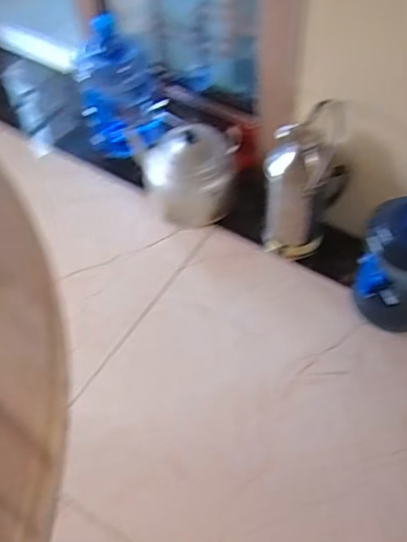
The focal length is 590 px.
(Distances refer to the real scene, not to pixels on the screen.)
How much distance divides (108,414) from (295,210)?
0.643 metres

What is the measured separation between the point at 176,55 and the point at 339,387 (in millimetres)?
1050

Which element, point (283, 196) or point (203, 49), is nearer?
point (283, 196)

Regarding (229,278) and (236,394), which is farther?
(229,278)

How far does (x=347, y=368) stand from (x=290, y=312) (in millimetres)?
198

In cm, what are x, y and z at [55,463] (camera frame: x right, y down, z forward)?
(-14.0, 18.4, 55.9)

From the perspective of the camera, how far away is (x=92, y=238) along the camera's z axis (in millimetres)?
1561

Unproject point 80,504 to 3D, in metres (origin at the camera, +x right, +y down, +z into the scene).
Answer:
(-0.256, 0.488, 1.221)

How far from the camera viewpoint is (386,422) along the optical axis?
129.4 centimetres

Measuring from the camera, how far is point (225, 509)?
49.10 inches

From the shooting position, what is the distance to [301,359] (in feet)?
4.559

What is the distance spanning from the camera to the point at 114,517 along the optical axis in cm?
122.2

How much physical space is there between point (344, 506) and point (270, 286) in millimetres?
558

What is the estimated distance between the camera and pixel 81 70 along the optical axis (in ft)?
5.311

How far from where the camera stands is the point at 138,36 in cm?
170.5

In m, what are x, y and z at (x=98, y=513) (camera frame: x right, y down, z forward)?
(-0.220, 0.507, 1.220)

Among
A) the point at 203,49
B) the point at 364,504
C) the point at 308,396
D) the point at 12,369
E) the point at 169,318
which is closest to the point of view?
the point at 12,369

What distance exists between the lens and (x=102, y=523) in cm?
121.0

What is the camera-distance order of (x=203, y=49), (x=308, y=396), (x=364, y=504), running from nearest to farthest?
1. (x=364, y=504)
2. (x=308, y=396)
3. (x=203, y=49)

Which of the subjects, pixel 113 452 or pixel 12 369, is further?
pixel 113 452

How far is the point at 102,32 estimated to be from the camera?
5.194 ft

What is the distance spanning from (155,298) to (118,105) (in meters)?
0.566

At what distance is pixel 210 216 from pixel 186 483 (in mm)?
697
